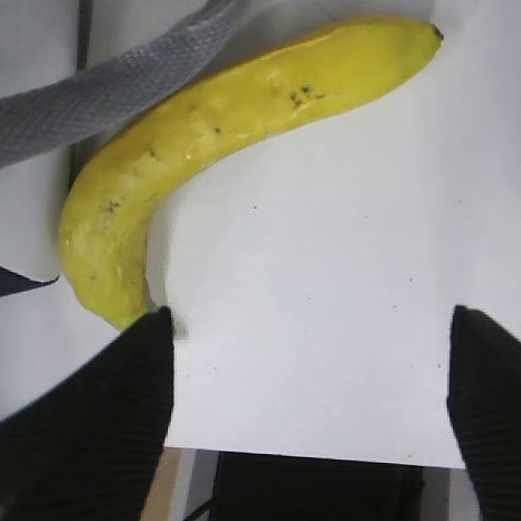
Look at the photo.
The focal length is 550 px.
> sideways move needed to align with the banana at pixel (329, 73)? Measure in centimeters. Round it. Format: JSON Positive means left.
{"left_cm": -1}
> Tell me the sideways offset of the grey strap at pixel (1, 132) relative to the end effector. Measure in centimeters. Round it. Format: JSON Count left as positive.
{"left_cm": 8}
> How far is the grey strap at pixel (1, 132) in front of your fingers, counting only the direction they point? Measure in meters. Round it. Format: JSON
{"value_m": 0.06}
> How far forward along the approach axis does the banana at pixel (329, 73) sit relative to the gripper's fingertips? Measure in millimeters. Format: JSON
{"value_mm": 118}
